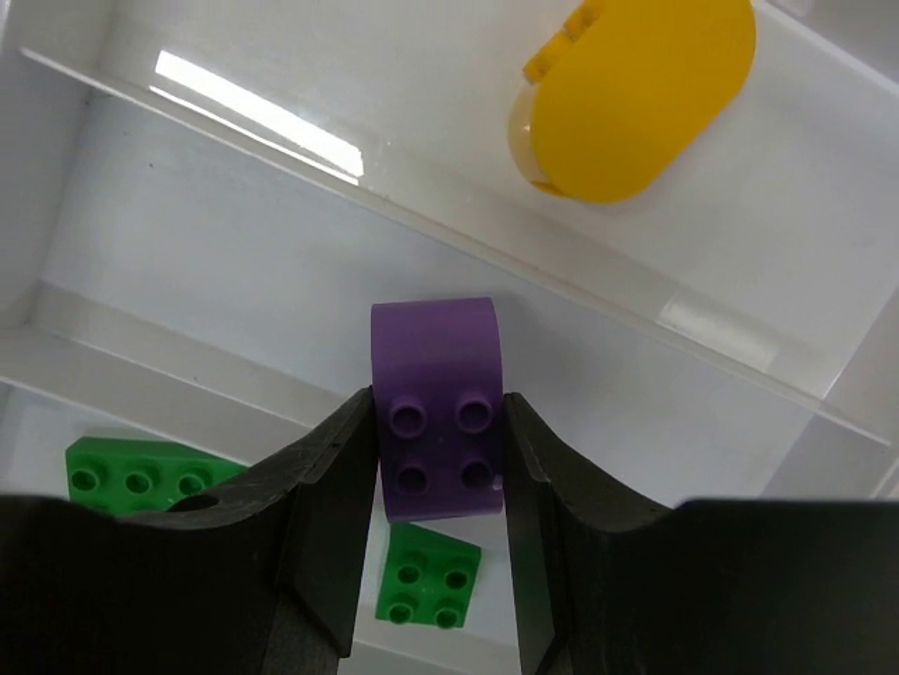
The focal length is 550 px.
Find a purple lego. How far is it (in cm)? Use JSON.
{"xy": [436, 350], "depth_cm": 13.2}
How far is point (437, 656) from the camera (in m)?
0.22
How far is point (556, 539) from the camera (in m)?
0.06
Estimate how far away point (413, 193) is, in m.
0.17
